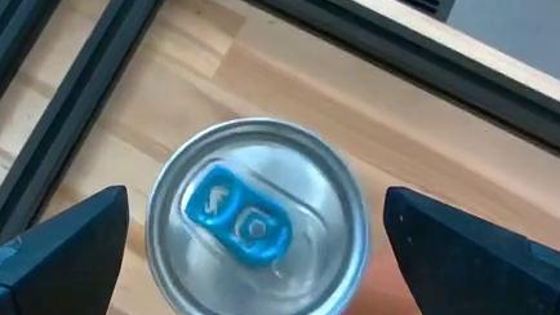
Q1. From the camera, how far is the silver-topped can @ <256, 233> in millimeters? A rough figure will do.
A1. 98 millimetres

